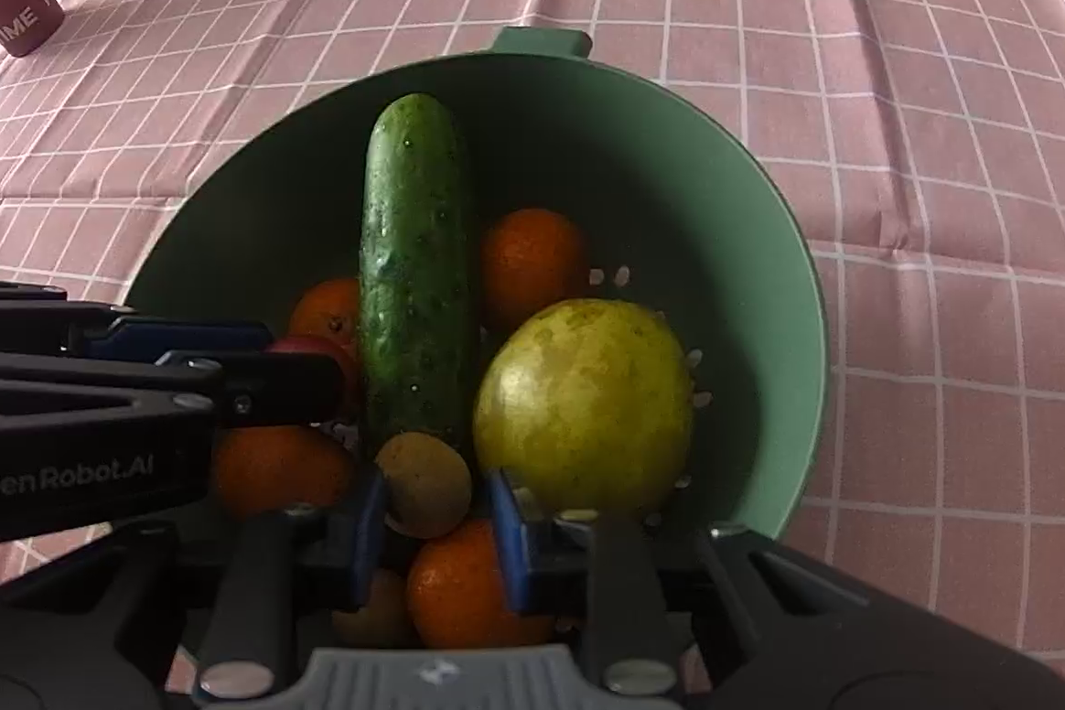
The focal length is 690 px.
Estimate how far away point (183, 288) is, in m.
0.210
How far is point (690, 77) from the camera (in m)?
0.287
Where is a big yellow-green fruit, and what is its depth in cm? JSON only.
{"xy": [579, 407], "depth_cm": 16.2}
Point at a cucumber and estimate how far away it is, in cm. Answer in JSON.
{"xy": [414, 270], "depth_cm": 19.1}
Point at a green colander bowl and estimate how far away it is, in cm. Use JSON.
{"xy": [745, 214], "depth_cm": 16.7}
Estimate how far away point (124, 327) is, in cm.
17.1
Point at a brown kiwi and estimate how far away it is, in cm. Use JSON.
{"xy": [424, 479], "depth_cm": 16.7}
